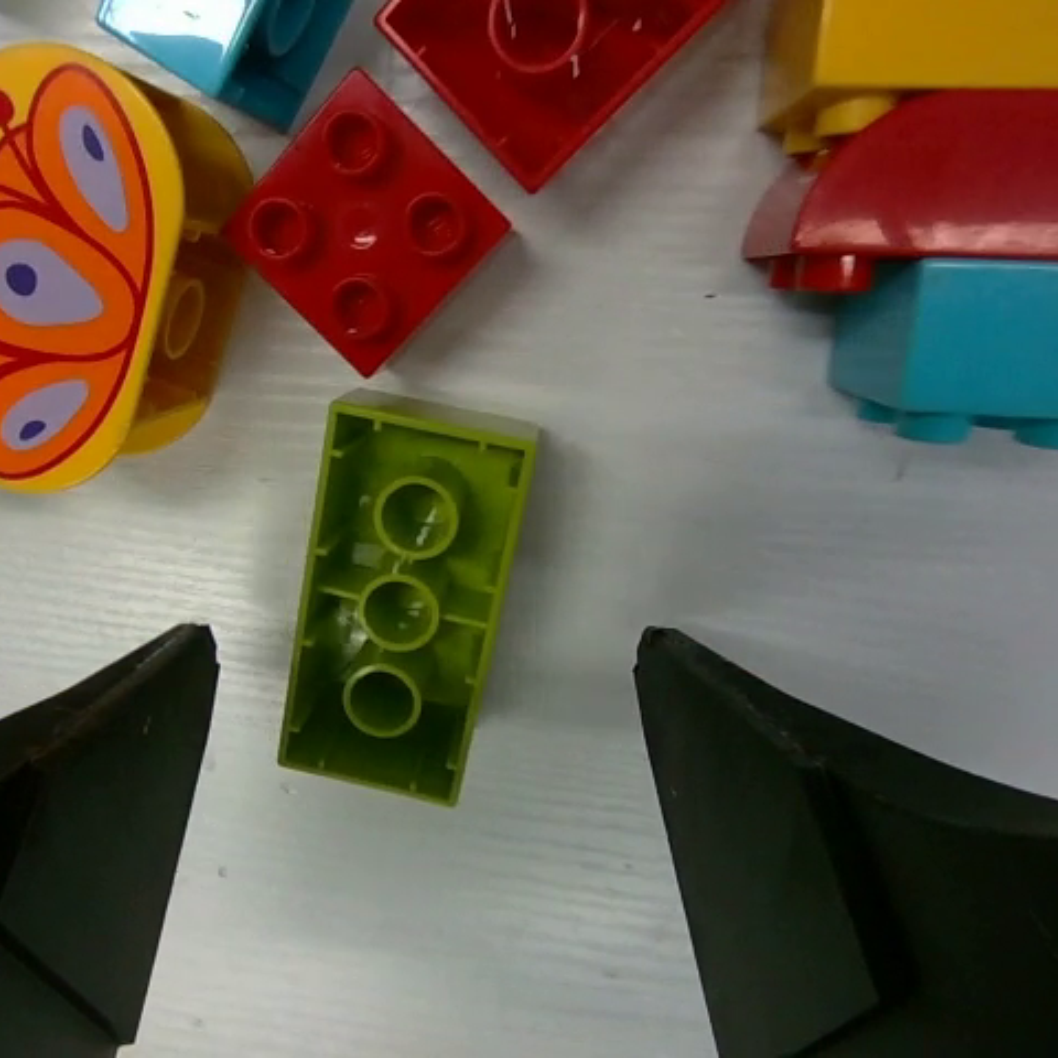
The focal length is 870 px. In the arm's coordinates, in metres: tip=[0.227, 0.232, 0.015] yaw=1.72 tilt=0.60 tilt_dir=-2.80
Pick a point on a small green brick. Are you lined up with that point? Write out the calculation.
Small green brick: at (422, 490)
Going straight down, the gripper lands at: (422, 646)
Error right in the picture ≈ 0.001 m
Error up in the picture ≈ 0.028 m
Picture right, in the arm's axes = (cos(yaw), sin(yaw)) = (cos(1.72), sin(1.72)) = (-0.149, 0.989)
Picture up, in the arm's axes = (-sin(yaw), cos(yaw)) = (-0.989, -0.149)
Move = error right × picture right + error up × picture up = 0.001 × (-0.149, 0.989) + 0.028 × (-0.989, -0.149) = (-0.028, -0.003) m
New position = tip + move = (0.227, 0.232) + (-0.028, -0.003) = (0.199, 0.229) m
Length of the move = √((-0.028)² + (-0.003)²) = 0.028 m
Lined up (within 0.02 m)? 0.028 ≥ 0.02, so no
